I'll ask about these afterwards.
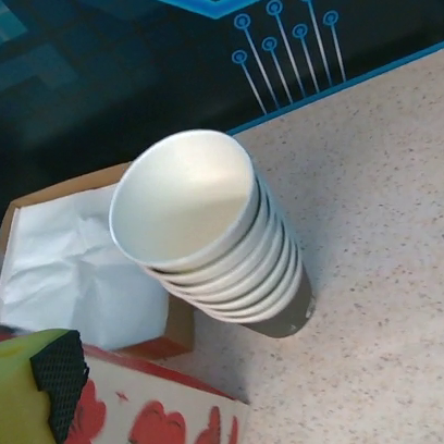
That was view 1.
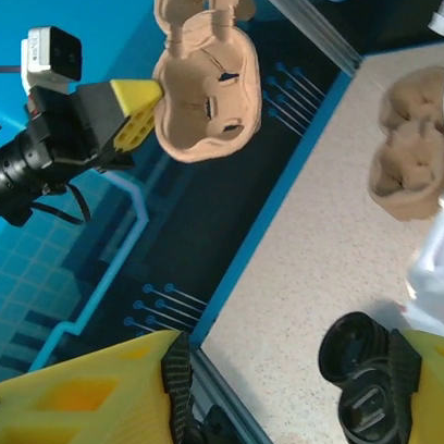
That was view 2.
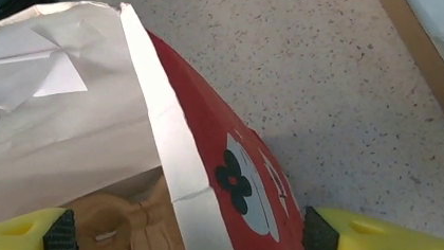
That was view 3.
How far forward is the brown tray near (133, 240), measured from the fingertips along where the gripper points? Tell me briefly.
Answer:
Around 6.4 in to go.
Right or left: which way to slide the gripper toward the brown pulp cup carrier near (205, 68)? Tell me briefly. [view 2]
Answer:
Left, no doubt.
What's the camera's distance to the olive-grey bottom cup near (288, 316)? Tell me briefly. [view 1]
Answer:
The olive-grey bottom cup near (288, 316) sits about 13.0 in away.
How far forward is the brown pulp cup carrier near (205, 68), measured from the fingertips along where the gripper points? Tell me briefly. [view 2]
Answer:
Looks like 12.3 in.
